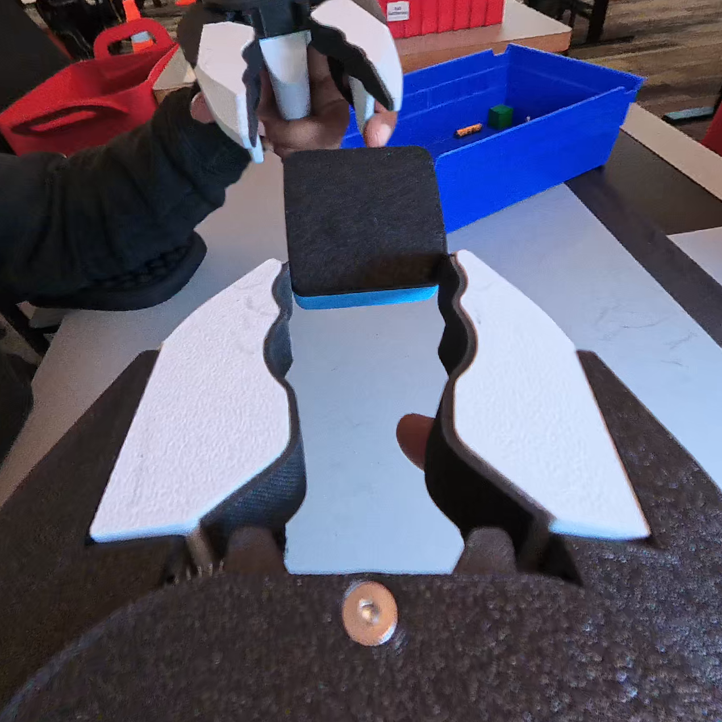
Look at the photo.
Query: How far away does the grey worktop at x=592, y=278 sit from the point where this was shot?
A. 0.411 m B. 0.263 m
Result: A
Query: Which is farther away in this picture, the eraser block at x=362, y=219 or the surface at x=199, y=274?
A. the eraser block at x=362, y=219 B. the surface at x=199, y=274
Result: B
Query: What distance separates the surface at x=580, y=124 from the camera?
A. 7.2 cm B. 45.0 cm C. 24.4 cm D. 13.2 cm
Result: B
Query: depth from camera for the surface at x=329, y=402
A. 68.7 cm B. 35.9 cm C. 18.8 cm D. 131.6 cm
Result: B
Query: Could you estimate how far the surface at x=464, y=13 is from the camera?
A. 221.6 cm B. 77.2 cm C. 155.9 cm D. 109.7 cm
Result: B
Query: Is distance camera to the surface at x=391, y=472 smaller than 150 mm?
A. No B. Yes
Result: A
